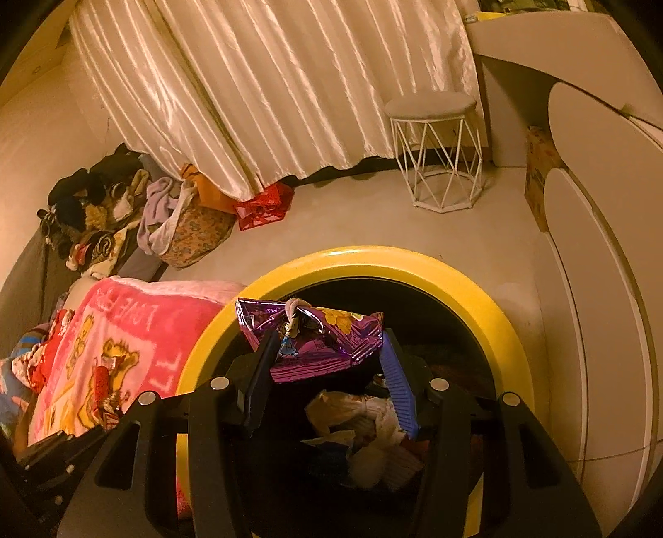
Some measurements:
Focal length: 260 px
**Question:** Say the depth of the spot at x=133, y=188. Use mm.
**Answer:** around 1306 mm

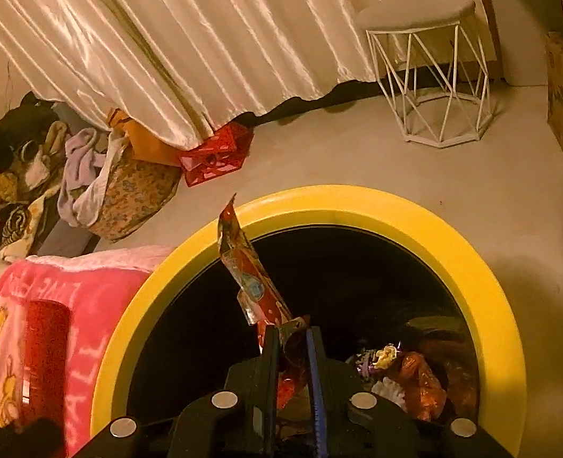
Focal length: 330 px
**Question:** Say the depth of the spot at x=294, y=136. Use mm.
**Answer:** around 1346 mm

